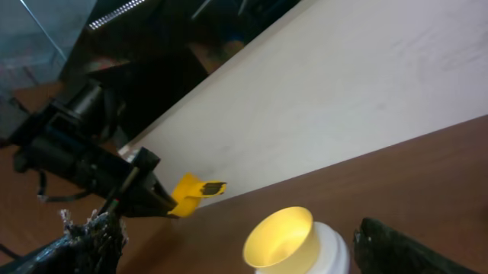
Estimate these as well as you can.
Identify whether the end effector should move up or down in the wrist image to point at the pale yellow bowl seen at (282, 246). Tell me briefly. Nudge it down.
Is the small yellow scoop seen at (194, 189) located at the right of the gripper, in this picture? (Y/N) N
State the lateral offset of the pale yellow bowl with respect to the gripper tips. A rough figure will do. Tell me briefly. 3 inches right.
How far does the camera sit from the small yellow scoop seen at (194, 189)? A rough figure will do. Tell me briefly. 13 inches or so.
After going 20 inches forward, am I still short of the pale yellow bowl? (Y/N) N
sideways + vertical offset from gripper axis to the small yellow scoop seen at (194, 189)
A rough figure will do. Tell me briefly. Move 3 inches left and 5 inches down.
